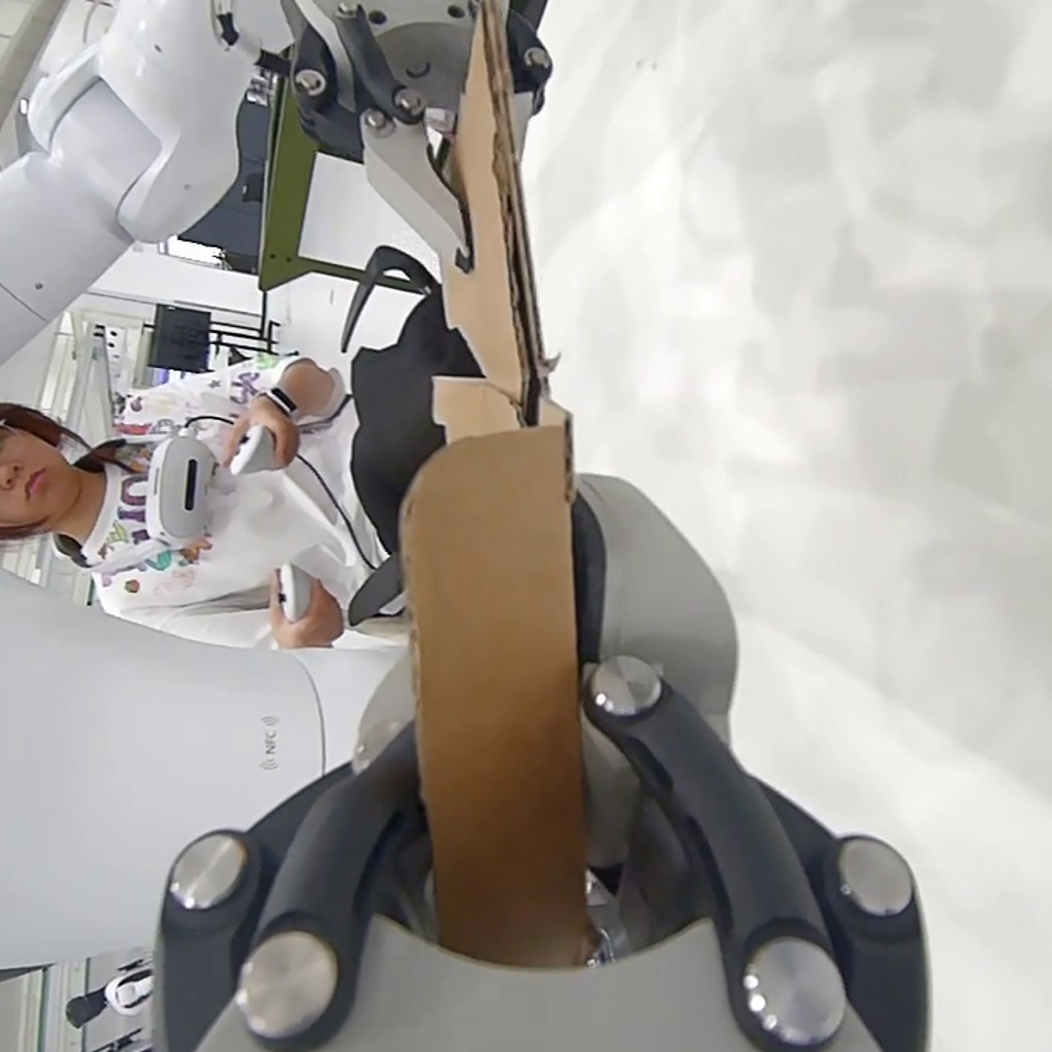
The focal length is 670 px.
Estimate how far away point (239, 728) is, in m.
0.45
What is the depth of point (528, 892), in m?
0.08
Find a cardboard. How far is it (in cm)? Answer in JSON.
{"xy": [483, 523], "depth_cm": 8.2}
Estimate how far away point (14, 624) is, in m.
0.38
